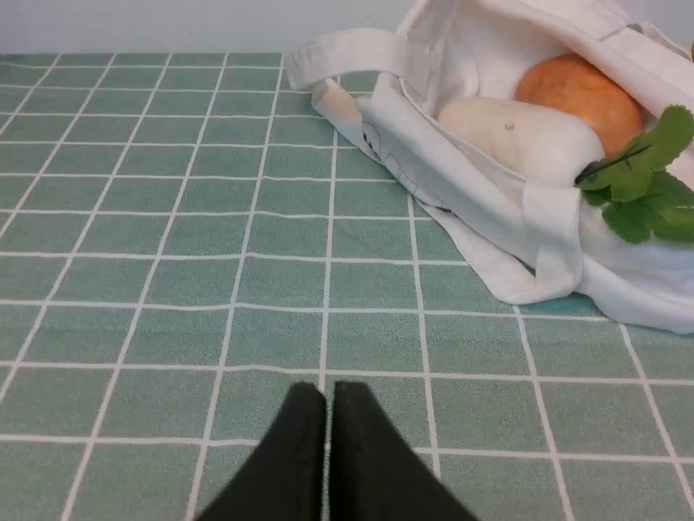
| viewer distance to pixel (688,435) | 27.6 centimeters |
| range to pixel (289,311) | 31.9 centimeters |
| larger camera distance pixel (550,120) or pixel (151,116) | pixel (151,116) |
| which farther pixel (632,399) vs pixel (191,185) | pixel (191,185) |
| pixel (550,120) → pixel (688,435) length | 15.9 centimeters |
